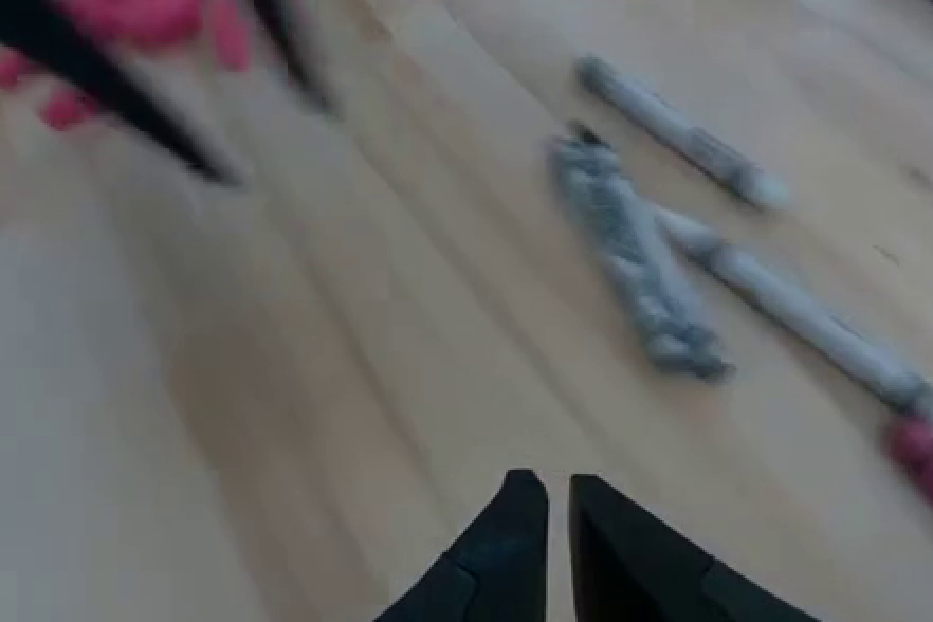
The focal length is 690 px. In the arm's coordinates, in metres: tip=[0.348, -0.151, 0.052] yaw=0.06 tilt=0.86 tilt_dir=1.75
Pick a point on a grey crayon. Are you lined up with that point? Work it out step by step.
Grey crayon: at (714, 155)
Spot straight below the gripper: (579, 578)
Gap right in the picture ≈ 0.046 m
Gap up in the picture ≈ 0.118 m
Picture right, in the arm's axes = (cos(yaw), sin(yaw)) = (cos(0.06), sin(0.06)) = (0.998, 0.060)
Picture up, in the arm's axes = (-sin(yaw), cos(yaw)) = (-0.060, 0.998)
Move = gap right · picture right + gap up · picture up = 0.046 · (0.998, 0.060) + 0.118 · (-0.060, 0.998) = (0.039, 0.121) m
Target = tip + move = (0.348, -0.151) + (0.039, 0.121) = (0.387, -0.030) m
Length of the move = √(0.039² + 0.121²) = 0.127 m
Lined up (within 0.02 m)? 0.127 ≥ 0.02, so no
